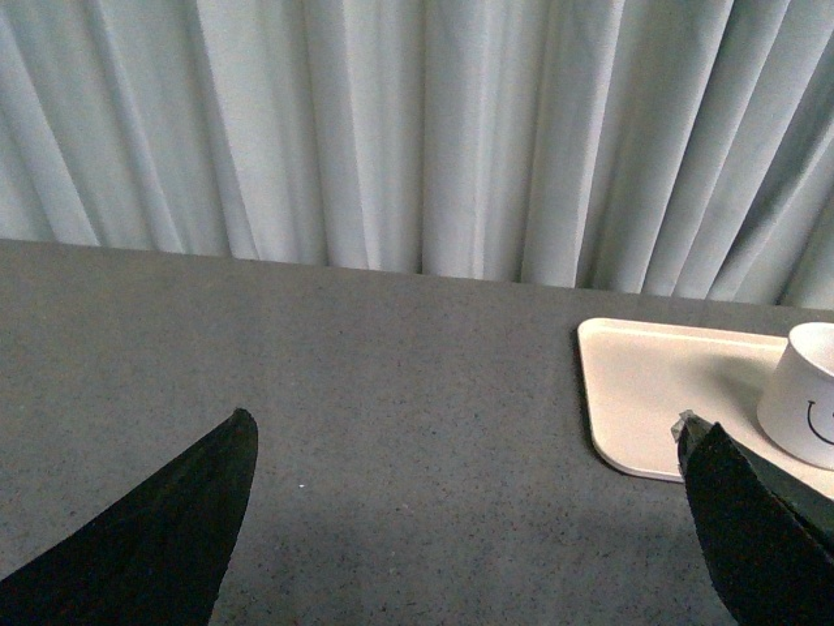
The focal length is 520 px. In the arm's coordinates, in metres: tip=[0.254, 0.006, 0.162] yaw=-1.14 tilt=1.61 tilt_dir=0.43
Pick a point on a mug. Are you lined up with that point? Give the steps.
Mug: pixel (798, 398)
Where the gripper would land, going straight down: below the picture
Offset right in the picture ≈ 0.292 m
Offset up in the picture ≈ 0.242 m
Picture right, in the arm's axes = (cos(yaw), sin(yaw)) = (cos(-1.14), sin(-1.14)) = (0.418, -0.909)
Picture up, in the arm's axes = (-sin(yaw), cos(yaw)) = (0.909, 0.418)
Move = offset right · picture right + offset up · picture up = 0.292 · (0.418, -0.909) + 0.242 · (0.909, 0.418) = (0.342, -0.164) m
New position = tip + move = (0.254, 0.006) + (0.342, -0.164) = (0.596, -0.158) m
Distance to move = √(0.342² + (-0.164)²) = 0.379 m
Lined up (within 0.02 m)? 0.379 ≥ 0.02, so no
